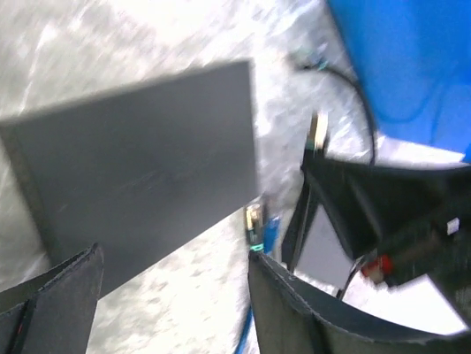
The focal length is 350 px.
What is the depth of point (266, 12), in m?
0.262
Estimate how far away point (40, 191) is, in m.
0.154
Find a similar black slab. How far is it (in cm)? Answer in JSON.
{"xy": [135, 168], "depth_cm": 18.4}
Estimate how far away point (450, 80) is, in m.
0.313
